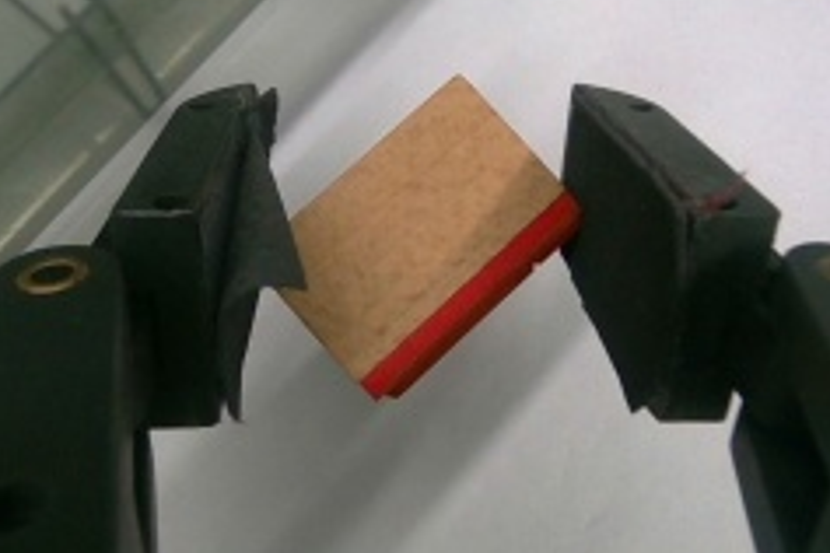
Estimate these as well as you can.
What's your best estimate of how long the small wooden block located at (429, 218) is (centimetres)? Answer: 3.2 cm, roughly.
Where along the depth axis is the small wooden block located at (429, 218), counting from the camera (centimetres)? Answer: That's 8.6 cm.
